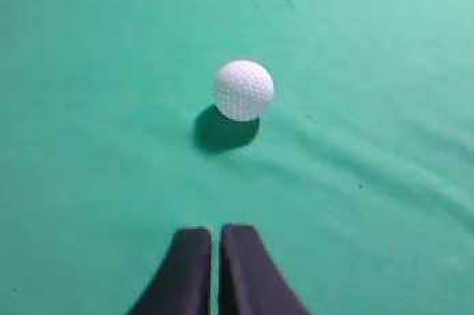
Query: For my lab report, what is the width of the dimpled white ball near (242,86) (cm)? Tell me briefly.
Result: The dimpled white ball near (242,86): about 3.8 cm.
